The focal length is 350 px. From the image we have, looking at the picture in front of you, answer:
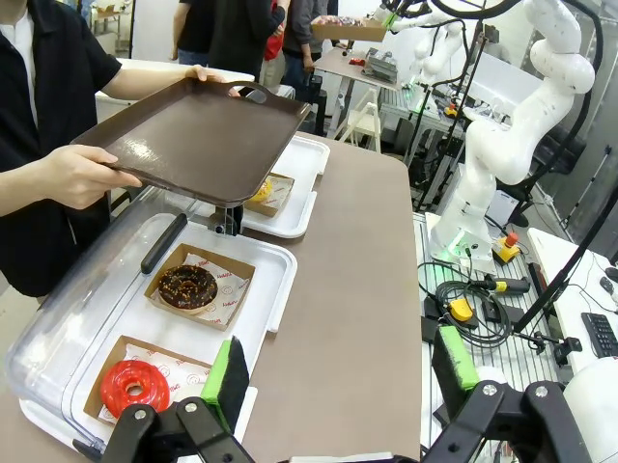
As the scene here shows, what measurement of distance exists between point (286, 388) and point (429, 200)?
2427mm

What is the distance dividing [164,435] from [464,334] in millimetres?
803

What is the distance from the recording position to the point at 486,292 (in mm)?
889

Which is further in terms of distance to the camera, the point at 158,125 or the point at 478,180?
the point at 478,180

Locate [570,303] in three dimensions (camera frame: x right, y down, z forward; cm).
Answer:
(79.8, 20.6, 84.4)

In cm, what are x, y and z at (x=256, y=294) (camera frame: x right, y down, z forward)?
(-8.6, 9.6, 56.6)

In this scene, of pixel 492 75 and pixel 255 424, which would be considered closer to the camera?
pixel 255 424

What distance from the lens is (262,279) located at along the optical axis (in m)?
0.593

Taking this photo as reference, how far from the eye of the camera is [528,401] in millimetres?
88

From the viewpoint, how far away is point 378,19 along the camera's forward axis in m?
0.588

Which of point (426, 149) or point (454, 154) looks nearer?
point (454, 154)

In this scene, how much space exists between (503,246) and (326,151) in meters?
0.653

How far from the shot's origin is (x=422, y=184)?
8.907 feet

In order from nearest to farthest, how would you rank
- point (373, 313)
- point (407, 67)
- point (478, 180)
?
point (373, 313)
point (478, 180)
point (407, 67)

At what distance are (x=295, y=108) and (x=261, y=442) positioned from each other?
0.588 metres

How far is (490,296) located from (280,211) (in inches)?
24.51

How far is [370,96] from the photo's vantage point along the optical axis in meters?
2.049

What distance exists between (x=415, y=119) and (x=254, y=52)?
4.357 feet

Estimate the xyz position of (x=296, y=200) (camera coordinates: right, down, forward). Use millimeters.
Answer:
(-26, -82, 794)

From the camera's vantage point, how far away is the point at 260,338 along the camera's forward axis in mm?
500

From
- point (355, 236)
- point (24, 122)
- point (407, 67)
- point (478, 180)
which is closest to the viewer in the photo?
point (24, 122)

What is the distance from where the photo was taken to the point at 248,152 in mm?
533

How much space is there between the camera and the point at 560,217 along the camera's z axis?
306.9 centimetres
